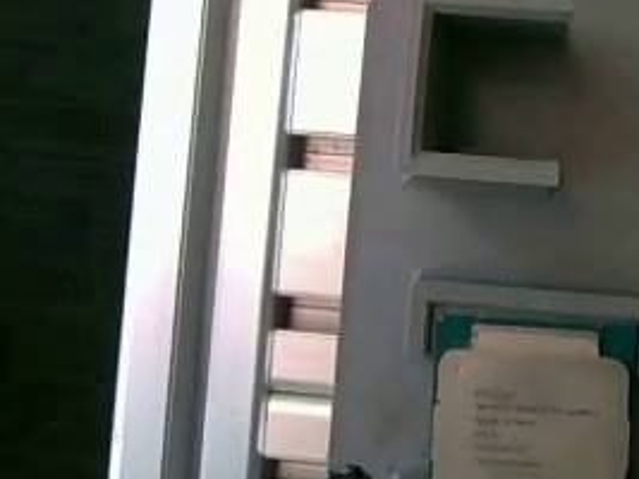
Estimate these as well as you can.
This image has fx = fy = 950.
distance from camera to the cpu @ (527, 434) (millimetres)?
It's 211 mm away.

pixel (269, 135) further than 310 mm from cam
Nope

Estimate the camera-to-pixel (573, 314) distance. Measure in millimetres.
Pixel (573, 314) sits about 211 mm away.

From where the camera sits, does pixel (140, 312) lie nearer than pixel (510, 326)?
Nope

